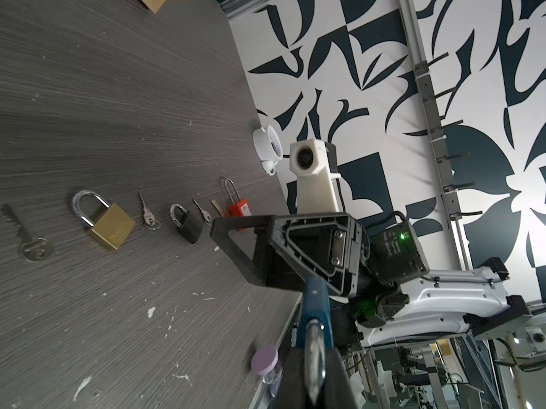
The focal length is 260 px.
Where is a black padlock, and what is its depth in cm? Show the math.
Pixel: (186, 224)
Edges: (170, 209), (199, 235)
Apparent size = √((199 - 170)² + (235 - 209)²) = 39 px
Actual size ≈ 4.8 cm
Depth = focal length × actual size / apparent size = 260 × 4.8 / 39 = 32.0 cm
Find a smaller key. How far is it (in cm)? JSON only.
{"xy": [148, 216], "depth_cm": 28.8}
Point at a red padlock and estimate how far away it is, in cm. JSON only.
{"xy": [237, 204], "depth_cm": 44.5}
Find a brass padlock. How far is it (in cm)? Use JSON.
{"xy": [106, 221], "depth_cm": 23.4}
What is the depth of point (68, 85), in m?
0.24
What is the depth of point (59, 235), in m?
0.20
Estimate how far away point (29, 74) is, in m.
0.21
